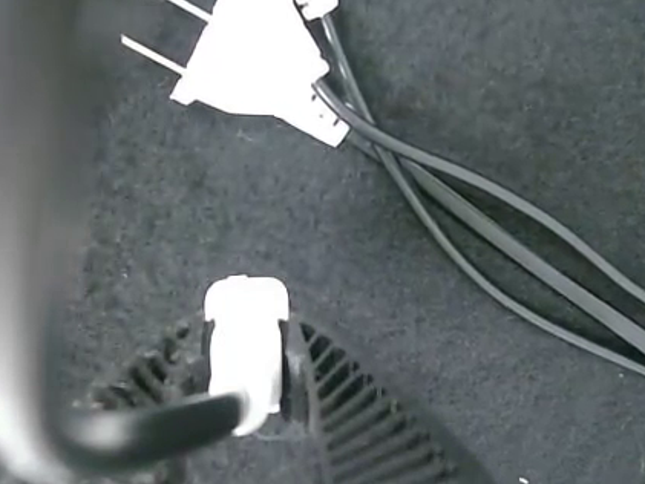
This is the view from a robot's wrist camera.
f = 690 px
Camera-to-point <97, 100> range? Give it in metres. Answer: 0.16
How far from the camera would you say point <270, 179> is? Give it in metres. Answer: 0.16
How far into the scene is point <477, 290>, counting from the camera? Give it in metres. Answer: 0.17
